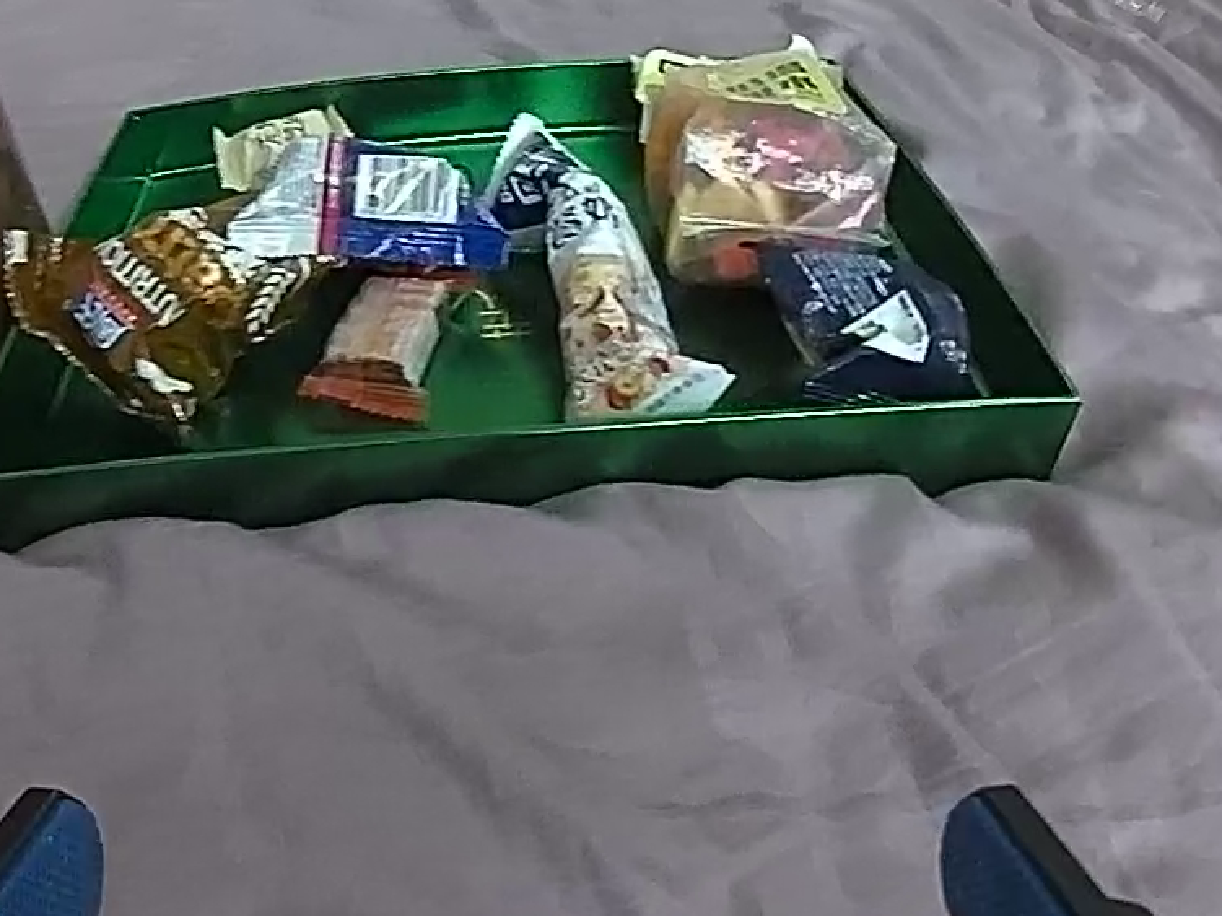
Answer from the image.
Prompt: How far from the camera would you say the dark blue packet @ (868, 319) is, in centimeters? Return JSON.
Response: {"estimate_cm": 26.1}

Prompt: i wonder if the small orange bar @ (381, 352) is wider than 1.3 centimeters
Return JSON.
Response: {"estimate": true}

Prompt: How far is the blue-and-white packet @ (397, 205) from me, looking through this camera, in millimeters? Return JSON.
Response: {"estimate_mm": 296}

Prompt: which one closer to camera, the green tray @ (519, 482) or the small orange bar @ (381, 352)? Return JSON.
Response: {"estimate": "green tray"}

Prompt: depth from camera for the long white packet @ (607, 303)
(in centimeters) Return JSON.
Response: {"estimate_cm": 26.2}

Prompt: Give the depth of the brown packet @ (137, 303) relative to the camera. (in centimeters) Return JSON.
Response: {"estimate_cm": 26.7}

